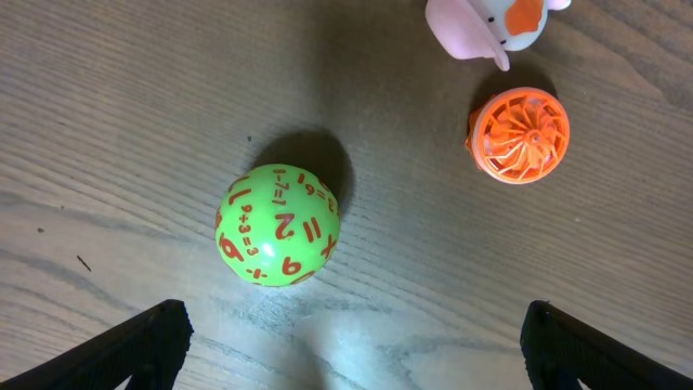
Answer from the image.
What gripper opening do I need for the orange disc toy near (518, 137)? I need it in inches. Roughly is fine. 2 in
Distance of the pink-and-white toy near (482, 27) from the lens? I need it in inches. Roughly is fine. 6 in
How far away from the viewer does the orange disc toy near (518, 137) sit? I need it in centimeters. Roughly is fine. 19 cm
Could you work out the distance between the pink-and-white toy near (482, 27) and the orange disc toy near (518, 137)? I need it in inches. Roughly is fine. 2 in
